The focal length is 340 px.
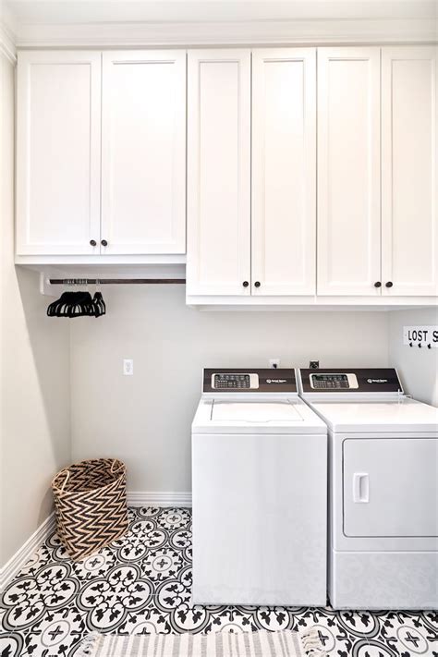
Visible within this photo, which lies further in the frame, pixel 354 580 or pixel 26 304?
pixel 26 304

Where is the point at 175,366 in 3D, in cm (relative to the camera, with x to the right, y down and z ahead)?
(-29, 25, 227)

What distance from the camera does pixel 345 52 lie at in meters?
1.71

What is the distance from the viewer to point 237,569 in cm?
149

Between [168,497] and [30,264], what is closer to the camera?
[30,264]

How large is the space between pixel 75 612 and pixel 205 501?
2.41 feet

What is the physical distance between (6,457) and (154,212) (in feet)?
4.72

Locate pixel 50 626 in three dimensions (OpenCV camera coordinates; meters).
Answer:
(-0.70, 1.23, 1.40)

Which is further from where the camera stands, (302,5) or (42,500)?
(42,500)

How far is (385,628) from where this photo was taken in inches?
55.4

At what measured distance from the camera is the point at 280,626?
1.41 m

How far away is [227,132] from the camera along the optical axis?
1.73 metres

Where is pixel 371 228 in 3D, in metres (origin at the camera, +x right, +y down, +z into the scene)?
(0.78, -0.51, 1.74)

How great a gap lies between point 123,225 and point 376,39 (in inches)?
62.6

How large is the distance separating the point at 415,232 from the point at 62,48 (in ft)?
6.74

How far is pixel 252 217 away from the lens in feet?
5.69

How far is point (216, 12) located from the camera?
1.66m

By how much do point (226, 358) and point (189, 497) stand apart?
3.19 feet

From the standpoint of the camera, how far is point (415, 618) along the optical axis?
4.79ft

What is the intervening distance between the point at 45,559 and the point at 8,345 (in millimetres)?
1153

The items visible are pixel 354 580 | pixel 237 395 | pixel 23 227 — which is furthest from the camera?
pixel 237 395

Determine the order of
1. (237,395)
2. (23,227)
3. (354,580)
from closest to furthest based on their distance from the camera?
(354,580) → (23,227) → (237,395)

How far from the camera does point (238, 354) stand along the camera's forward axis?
2260 mm
